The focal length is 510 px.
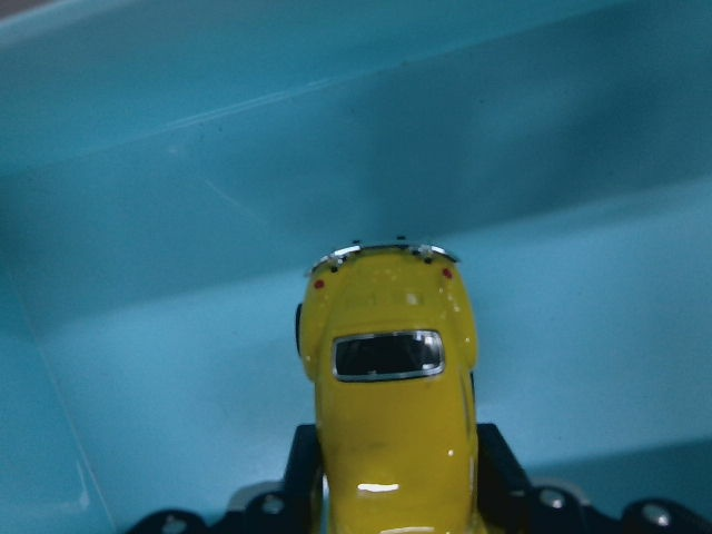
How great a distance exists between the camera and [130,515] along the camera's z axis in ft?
0.723

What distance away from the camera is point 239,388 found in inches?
8.02

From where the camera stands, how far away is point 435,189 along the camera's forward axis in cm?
18.0

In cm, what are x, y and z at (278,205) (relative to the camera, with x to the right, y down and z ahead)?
(-3.1, -2.1, 18.7)

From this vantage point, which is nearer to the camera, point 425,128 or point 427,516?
point 427,516

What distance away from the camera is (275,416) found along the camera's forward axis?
8.05 inches

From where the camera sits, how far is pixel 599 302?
183 mm

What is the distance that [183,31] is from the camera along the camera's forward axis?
0.406 ft

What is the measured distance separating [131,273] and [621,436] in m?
0.195

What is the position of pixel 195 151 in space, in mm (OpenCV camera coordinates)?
(-60, -40, 185)

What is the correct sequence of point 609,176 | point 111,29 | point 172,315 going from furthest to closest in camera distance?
point 172,315
point 609,176
point 111,29

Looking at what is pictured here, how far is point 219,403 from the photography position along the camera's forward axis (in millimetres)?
205

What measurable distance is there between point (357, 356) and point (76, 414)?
0.152 metres

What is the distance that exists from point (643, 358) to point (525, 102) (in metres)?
0.101

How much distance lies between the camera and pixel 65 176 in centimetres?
19.2

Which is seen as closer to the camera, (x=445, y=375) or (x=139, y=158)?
(x=445, y=375)

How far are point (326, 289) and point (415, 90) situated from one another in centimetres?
8.0

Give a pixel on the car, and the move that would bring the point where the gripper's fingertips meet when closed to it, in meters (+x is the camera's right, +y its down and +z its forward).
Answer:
(388, 389), offset (-0.004, -0.029, -0.034)
